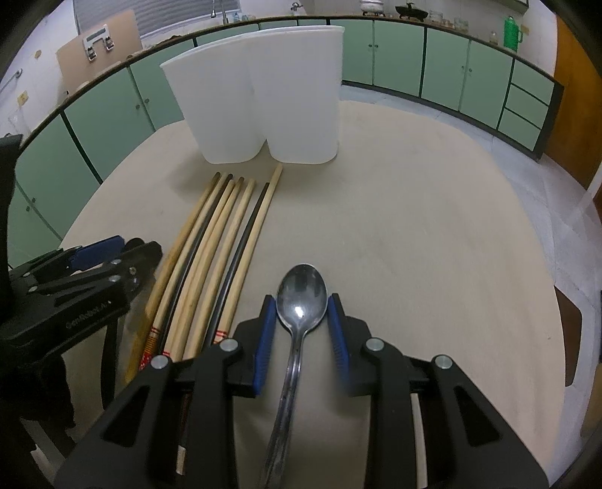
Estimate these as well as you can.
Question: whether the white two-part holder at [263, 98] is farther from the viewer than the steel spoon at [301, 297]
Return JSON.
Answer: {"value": true}

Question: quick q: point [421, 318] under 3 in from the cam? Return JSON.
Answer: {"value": false}

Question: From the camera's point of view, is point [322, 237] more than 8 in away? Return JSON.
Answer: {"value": false}

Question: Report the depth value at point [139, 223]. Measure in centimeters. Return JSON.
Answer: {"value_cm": 18.3}

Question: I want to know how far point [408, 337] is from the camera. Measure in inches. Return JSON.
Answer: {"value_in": 4.2}

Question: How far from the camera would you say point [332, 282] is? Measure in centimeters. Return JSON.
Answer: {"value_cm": 13.2}

